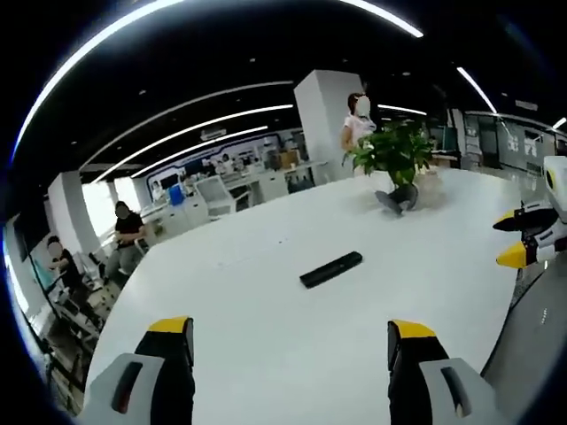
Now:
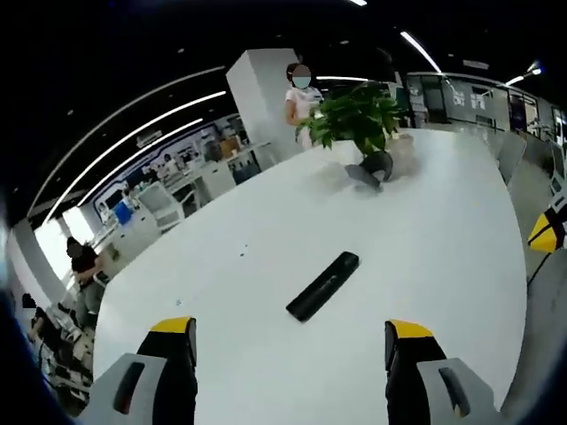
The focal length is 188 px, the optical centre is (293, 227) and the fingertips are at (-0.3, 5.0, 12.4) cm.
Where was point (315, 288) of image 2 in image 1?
[325, 269]
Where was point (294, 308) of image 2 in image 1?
[305, 278]
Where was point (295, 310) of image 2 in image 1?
[305, 280]
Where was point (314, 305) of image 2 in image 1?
[321, 279]
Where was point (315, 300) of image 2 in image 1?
[322, 277]
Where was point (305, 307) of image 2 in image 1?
[313, 280]
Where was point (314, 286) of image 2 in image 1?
[324, 268]
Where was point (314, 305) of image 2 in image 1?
[320, 279]
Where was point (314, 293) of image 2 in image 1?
[323, 272]
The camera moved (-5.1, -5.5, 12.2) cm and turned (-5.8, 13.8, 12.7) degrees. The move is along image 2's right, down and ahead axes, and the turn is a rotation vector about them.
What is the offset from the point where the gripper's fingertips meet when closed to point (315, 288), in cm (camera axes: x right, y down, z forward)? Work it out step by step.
In image 1: (325, 269)
Lens distortion: small
Corrected for the turn = (325, 269) rotated by (5.8, -13.8, -12.7) degrees = (286, 246)
Parallax in y = 246 - 288 = -42 px
Pixels from centre = 246 - 227 = 19 px
Depth = (focal length * move down - pixels from centre * move ahead) / parallax = (188 * (-5.5) - 19 * 12.2) / (-42) = (-1034 - 231.8) / (-42) = -1265.8 / (-42) = 30.1 cm
Right of the camera: about 3.7 cm
Down from the camera: about 10.2 cm
From the fingertips = (right, down, depth) - fingertips = (3.7, 10.2, 30.1) - (-0.3, 5.0, 12.4) = (4.0, 5.2, 17.7) cm
Would the fingertips close on that exact spot? no
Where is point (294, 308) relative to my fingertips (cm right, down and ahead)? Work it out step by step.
In image 1: (305, 278)
Lens distortion: too large to triangulate
Depth: about 27.2 cm
Right of the camera: about 0.2 cm
Down from the camera: about 12.5 cm
From the fingertips = (right, down, depth) - fingertips = (0.2, 12.5, 27.2) - (-0.3, 5.0, 12.4) = (0.5, 7.5, 14.8) cm
Would the fingertips close on that exact spot? no
